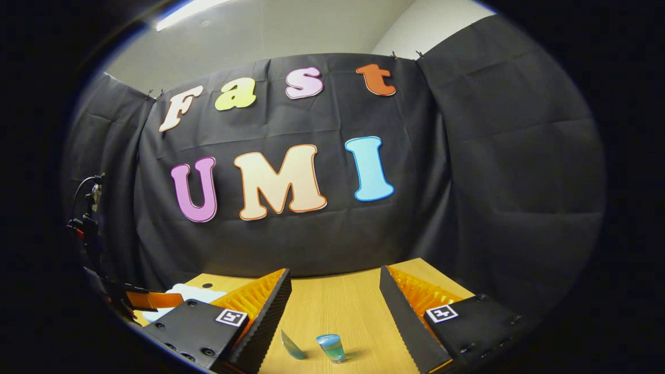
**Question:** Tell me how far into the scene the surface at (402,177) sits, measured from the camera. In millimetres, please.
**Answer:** 763 millimetres

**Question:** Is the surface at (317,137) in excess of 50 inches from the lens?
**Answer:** no

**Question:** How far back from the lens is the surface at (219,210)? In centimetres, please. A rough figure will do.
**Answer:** 68 centimetres

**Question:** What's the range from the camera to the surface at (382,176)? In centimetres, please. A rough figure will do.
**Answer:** 76 centimetres

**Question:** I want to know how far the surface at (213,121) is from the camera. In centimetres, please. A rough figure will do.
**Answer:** 72 centimetres

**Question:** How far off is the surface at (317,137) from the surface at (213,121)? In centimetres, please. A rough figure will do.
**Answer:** 55 centimetres

